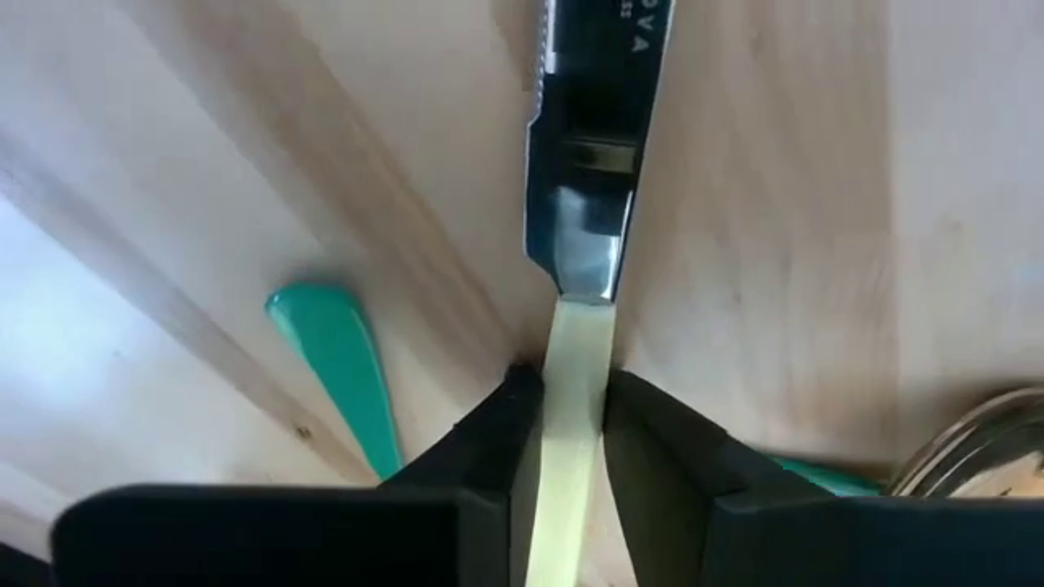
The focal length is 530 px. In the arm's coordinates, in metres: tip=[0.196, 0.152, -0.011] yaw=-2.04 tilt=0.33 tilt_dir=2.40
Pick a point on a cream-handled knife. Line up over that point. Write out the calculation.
Cream-handled knife: pixel (575, 392)
Going straight down, the gripper lands at: (575, 391)
Offset right in the picture ~ 0.000 m
Offset up in the picture ~ 0.016 m
Picture right, in the arm's axes = (cos(yaw), sin(yaw)) = (cos(-2.04), sin(-2.04)) = (-0.452, -0.892)
Picture up, in the arm's axes = (-sin(yaw), cos(yaw)) = (0.892, -0.452)
Move = offset right * picture right + offset up * picture up = 0.000 * (-0.452, -0.892) + 0.016 * (0.892, -0.452) = (0.014, -0.007) m
Goal = tip + move = (0.196, 0.152) + (0.014, -0.007) = (0.210, 0.145) m
Distance to move = sqrt(0.014**2 + (-0.007)**2) = 0.016 m
Already lined up (within 0.02 m)? 0.016 < 0.02, so yes
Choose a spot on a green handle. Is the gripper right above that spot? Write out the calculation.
Green handle: pixel (340, 379)
Going straight down, the gripper lands at: (575, 391)
Offset right in the picture ~ -0.041 m
Offset up in the picture ~ 0.015 m
Picture right, in the arm's axes = (cos(yaw), sin(yaw)) = (cos(-2.04), sin(-2.04)) = (-0.452, -0.892)
Picture up, in the arm's axes = (-sin(yaw), cos(yaw)) = (0.892, -0.452)
Move = offset right * picture right + offset up * picture up = -0.041 * (-0.452, -0.892) + 0.015 * (0.892, -0.452) = (0.032, 0.030) m
Goal = tip + move = (0.196, 0.152) + (0.032, 0.030) = (0.228, 0.182) m
Distance to move = sqrt(0.032**2 + 0.030**2) = 0.044 m
Lined up (within 0.02 m)? 0.044 >= 0.02, so no
